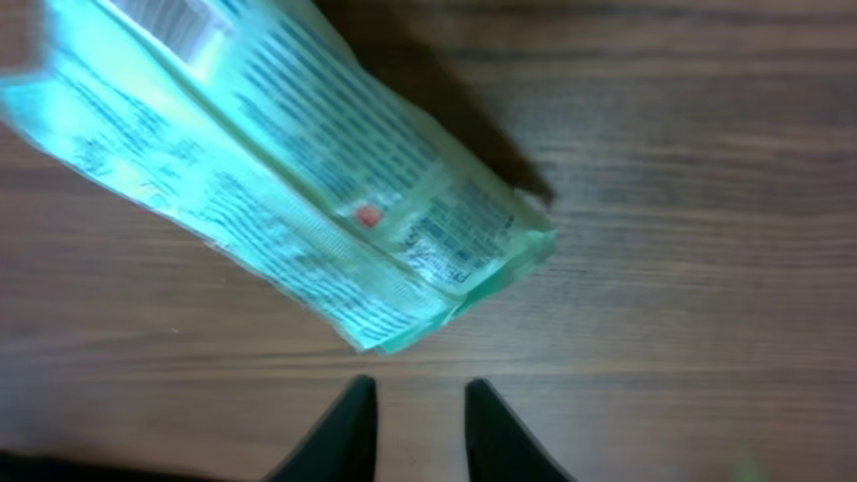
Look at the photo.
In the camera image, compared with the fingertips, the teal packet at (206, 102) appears higher.
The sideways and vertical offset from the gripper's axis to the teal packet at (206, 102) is 1.6 inches left and 2.4 inches up.
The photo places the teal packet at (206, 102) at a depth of 3.2 inches.
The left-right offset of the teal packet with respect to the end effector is 1.6 inches left.
